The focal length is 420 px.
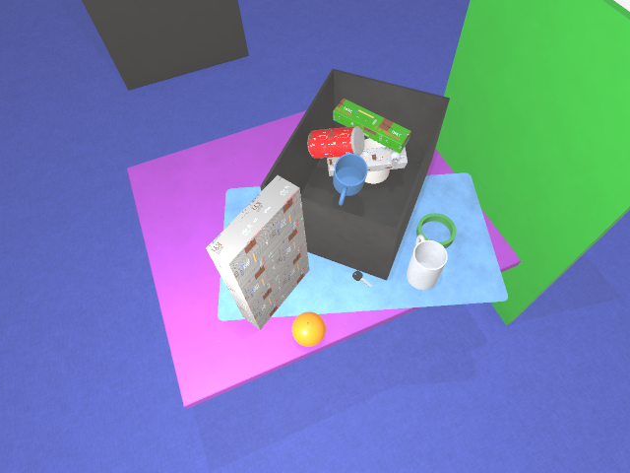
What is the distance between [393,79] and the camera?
2.458 metres

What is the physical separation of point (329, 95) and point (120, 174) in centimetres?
149.3

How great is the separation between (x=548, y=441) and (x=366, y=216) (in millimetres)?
1095

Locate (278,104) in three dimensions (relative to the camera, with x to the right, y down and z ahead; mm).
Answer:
(-207, -742, 2387)

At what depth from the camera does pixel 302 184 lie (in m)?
1.124

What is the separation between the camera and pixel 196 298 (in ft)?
3.272

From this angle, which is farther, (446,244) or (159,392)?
(159,392)

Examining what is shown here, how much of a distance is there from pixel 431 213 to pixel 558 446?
1.040 metres

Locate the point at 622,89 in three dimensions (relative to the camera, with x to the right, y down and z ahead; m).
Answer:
(0.654, -0.313, 0.885)

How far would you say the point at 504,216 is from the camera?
1435 mm

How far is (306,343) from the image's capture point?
88.4cm

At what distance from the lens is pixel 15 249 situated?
196.6 cm

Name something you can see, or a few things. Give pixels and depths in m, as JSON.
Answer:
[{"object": "can", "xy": [336, 142], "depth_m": 0.952}, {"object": "mug", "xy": [349, 174], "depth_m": 1.018}]

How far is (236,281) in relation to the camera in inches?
28.63

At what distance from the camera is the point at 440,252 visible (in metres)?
0.937

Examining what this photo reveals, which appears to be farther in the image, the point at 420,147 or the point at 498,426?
the point at 498,426

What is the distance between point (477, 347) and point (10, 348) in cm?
186.8

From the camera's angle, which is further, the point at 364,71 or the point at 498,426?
the point at 364,71
